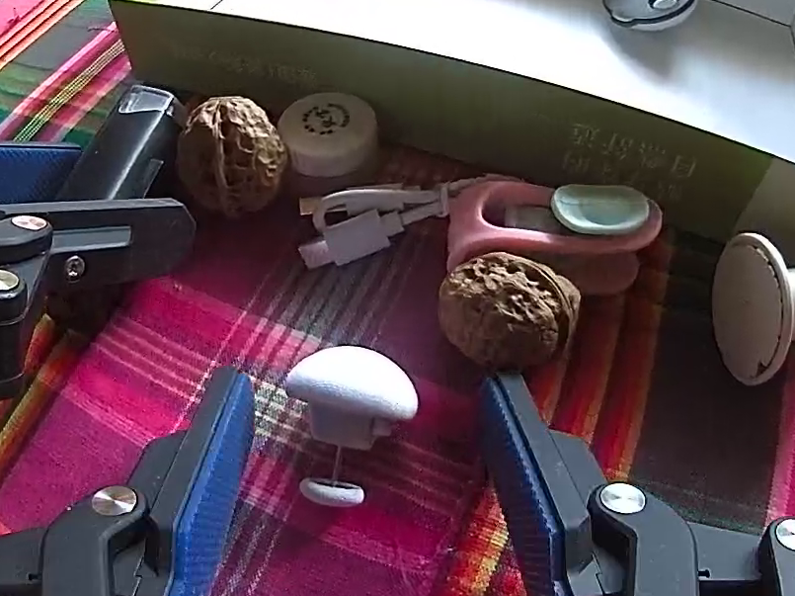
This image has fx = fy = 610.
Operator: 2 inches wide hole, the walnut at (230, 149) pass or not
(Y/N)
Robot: Y
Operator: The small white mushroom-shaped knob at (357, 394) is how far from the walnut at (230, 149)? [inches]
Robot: About 3 inches apart.
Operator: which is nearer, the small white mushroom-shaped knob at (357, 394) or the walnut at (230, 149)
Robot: Closer: the small white mushroom-shaped knob
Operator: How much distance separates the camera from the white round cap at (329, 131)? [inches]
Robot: Estimated at 6 inches.
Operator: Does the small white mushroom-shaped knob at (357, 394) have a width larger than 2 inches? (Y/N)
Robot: N
